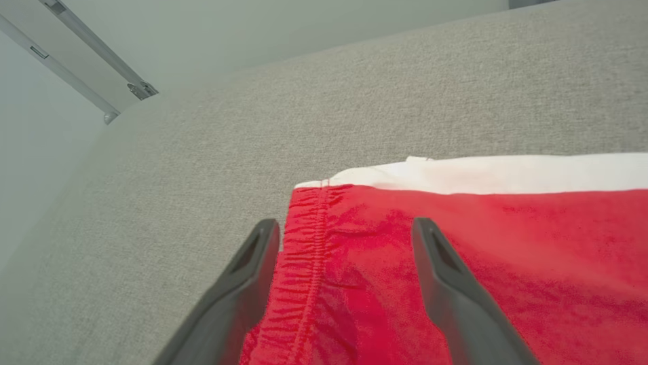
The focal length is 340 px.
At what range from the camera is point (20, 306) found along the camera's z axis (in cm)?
32.4

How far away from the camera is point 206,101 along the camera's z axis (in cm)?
39.0

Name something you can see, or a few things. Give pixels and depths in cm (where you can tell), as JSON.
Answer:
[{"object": "metal rail", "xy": [85, 32], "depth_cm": 84.9}, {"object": "grey fabric counter", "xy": [442, 79], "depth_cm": 23.8}, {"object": "pale wall", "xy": [279, 4], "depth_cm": 63.3}, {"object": "white band", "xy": [530, 174]}, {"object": "gathered waistband", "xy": [305, 262]}]

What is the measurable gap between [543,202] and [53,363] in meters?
0.356

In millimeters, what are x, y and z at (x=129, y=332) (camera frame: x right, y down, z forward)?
(-136, 105, 230)

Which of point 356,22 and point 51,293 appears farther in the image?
point 356,22

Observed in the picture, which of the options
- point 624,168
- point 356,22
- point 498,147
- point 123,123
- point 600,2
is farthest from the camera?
point 356,22

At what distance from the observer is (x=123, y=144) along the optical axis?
421 millimetres

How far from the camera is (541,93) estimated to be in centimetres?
19.4

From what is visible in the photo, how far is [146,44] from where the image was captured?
835 millimetres

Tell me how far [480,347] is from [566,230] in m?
0.102

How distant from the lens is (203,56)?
2.655ft

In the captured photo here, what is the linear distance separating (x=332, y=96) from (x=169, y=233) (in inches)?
6.78

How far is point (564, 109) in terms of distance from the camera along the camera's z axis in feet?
0.594

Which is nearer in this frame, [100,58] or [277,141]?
[277,141]

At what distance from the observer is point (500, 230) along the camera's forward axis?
141 mm

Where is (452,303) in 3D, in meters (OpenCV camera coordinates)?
(0.029, 0.027, 0.073)

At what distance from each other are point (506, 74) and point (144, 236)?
0.301m
